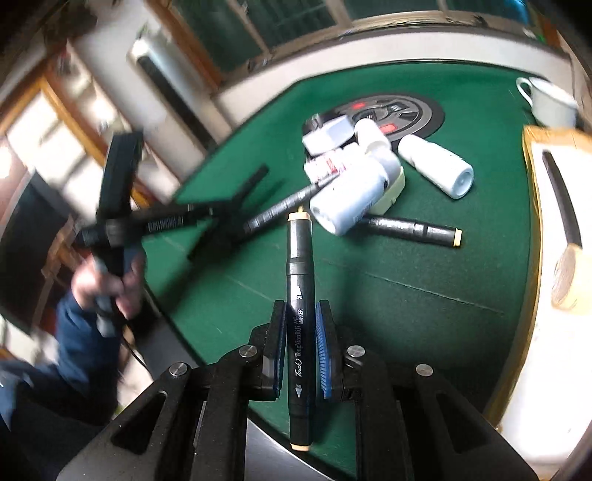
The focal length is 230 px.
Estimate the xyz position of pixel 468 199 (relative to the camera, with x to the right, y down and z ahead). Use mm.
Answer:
(149, -43, 153)

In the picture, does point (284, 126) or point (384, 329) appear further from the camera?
point (284, 126)

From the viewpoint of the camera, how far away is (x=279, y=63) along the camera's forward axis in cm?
115.5

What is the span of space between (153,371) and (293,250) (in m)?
0.218

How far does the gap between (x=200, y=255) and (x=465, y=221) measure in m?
0.292

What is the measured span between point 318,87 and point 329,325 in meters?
0.646

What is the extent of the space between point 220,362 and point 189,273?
221 millimetres

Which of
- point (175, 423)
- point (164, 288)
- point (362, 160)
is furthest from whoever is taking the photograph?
point (164, 288)

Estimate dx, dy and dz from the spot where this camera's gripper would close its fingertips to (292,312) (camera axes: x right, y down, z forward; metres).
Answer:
(-0.003, -0.004, -0.012)

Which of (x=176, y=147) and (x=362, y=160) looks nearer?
(x=362, y=160)

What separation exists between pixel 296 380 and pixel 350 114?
1.245 ft

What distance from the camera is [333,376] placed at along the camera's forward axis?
0.071 meters

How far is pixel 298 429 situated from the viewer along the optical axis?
9.2 cm

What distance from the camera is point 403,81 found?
351 mm

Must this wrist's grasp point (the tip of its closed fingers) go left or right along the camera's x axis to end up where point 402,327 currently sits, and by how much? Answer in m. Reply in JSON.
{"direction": "right", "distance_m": 0.067}

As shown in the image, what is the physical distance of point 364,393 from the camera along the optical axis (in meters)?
0.058

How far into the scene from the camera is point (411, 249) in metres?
0.157

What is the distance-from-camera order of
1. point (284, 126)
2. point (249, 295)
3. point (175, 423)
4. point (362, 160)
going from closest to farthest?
point (175, 423) → point (362, 160) → point (249, 295) → point (284, 126)

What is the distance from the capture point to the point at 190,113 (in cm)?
137.7

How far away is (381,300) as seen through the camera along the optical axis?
14.7 centimetres

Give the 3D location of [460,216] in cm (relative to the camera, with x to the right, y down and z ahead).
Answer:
(13.4, -2.7, 15.0)

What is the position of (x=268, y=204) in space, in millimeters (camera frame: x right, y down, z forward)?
(-34, -55, 271)

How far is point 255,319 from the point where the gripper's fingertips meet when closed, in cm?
6.9

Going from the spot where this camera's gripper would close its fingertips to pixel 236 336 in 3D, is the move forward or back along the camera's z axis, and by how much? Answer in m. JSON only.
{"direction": "forward", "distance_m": 0.053}

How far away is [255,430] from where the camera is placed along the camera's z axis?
124 millimetres

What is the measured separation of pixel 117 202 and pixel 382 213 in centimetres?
23.4

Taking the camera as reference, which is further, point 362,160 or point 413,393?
point 362,160
